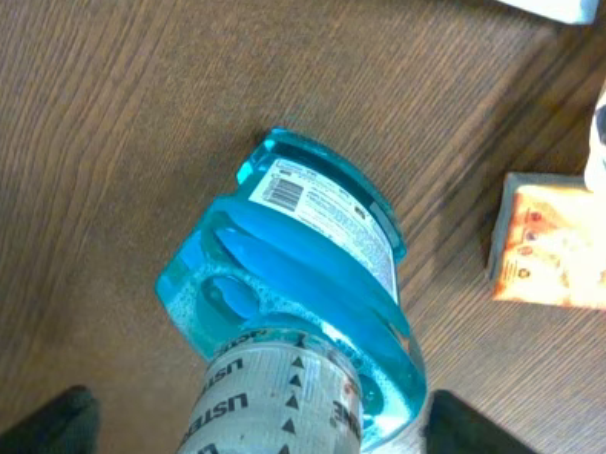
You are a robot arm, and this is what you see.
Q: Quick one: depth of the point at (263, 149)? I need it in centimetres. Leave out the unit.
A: 20.6
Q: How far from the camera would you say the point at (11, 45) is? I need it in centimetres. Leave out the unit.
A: 22.7
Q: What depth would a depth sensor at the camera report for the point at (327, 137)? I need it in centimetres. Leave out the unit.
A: 22.7
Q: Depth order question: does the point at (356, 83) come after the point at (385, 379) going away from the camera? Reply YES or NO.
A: YES.
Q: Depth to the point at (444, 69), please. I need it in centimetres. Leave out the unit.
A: 21.2
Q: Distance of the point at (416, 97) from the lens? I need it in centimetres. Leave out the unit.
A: 21.7
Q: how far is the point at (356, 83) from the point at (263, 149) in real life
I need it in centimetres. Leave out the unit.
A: 5.1
